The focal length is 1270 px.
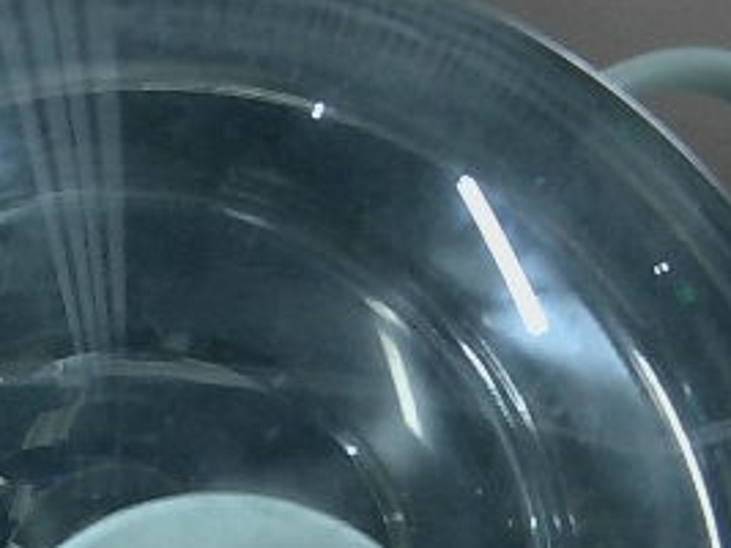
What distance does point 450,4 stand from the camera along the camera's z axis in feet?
0.65

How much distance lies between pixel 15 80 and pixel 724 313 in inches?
4.65

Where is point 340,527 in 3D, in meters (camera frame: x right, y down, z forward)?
(-0.003, 0.033, 0.163)

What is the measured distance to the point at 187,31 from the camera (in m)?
0.20

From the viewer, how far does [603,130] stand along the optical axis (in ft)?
0.68

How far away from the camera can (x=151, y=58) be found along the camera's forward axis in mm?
197

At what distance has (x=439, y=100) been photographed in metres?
0.20

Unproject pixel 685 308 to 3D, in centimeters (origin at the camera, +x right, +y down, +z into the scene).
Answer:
(5.1, 0.6, 21.2)

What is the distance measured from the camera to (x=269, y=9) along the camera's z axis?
0.20m

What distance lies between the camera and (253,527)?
0.523ft

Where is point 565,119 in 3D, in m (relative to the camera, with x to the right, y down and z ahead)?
(0.031, -0.024, 0.206)

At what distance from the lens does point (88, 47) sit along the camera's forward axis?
19.4 centimetres

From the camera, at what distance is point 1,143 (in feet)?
0.65
